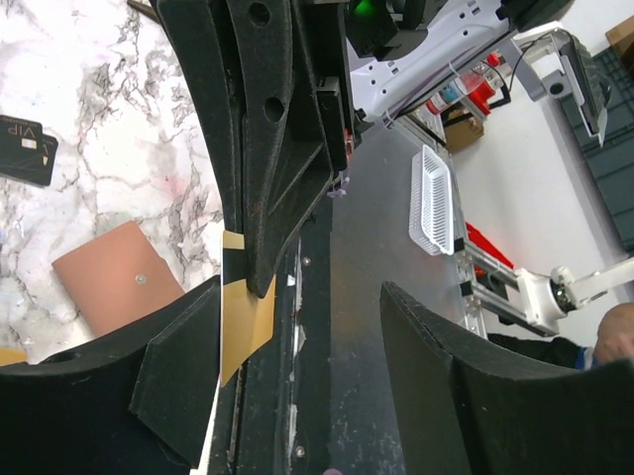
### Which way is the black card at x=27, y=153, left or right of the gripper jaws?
The lateral correction needed for the black card at x=27, y=153 is to the left.

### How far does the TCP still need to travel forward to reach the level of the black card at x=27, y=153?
The fingertips would draw even with the black card at x=27, y=153 after a forward move of 8 in.

